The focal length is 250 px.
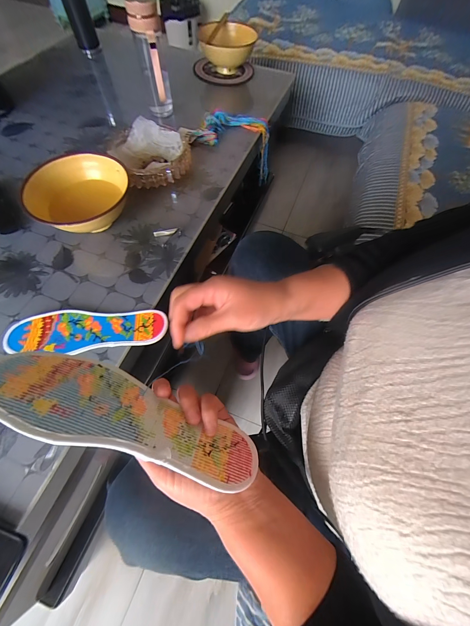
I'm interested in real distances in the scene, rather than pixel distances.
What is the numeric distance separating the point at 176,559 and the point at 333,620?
186 mm

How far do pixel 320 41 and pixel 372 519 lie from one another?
1.960 m

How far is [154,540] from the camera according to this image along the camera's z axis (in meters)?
0.291

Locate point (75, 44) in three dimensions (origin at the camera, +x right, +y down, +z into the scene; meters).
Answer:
(-0.517, -0.870, 0.824)

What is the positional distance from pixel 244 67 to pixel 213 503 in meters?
1.139

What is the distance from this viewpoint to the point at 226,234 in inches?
36.35

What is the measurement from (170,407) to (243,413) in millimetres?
627

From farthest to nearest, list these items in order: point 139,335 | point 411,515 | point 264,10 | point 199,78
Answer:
1. point 264,10
2. point 199,78
3. point 139,335
4. point 411,515

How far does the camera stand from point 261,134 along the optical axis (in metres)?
0.702

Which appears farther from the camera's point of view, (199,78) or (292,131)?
(292,131)

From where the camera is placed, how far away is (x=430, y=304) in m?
0.200

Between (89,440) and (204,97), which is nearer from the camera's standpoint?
(89,440)

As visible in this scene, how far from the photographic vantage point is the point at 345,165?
1.413m

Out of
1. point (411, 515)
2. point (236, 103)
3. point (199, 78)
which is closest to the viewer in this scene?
point (411, 515)

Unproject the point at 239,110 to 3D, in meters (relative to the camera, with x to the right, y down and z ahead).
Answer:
(0.016, -0.738, 0.927)

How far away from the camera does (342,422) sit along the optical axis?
0.208m

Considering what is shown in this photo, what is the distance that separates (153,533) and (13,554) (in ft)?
0.517

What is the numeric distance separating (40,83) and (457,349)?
43.49 inches

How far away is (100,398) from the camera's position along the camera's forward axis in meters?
0.226

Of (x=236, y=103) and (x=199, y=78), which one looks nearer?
(x=199, y=78)

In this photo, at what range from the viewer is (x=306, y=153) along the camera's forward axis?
135.4 cm

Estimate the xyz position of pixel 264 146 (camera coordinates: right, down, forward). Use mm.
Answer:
(86, -490, 750)

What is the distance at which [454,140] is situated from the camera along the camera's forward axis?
0.897 meters
